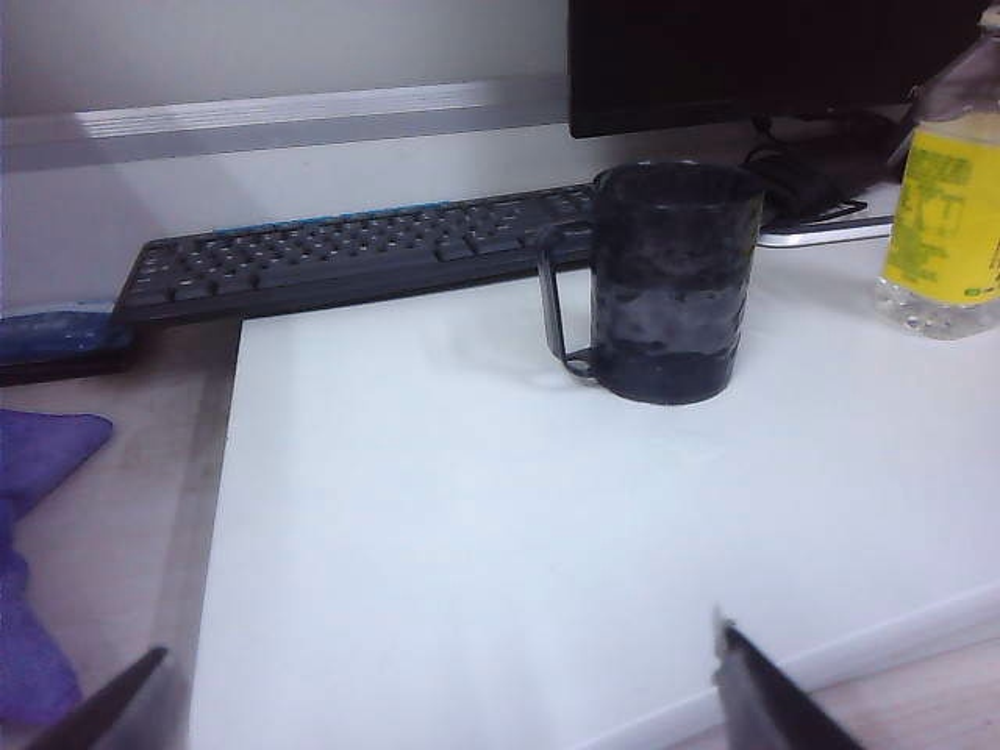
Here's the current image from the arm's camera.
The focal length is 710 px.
Do you think the black keyboard at column 361, row 252 or the bottle at column 946, row 205 is closer to the camera? Reply in plain English.
Answer: Of the two, the black keyboard at column 361, row 252 and the bottle at column 946, row 205, the one nearest the camera is the bottle.
How far away from the viewer does the purple cloth at column 35, row 457 sit? Reply in plain English.
Answer: From the lens, the purple cloth at column 35, row 457 is about 38.9 centimeters away.
Measure the width of the cup at column 675, row 282 from the image. Reply in plain English.
Answer: The true width of the cup at column 675, row 282 is 9.7 centimeters.
depth of the cup at column 675, row 282
Reply in plain English.
Answer: The camera sees the cup at column 675, row 282 at a depth of 31.2 centimeters.
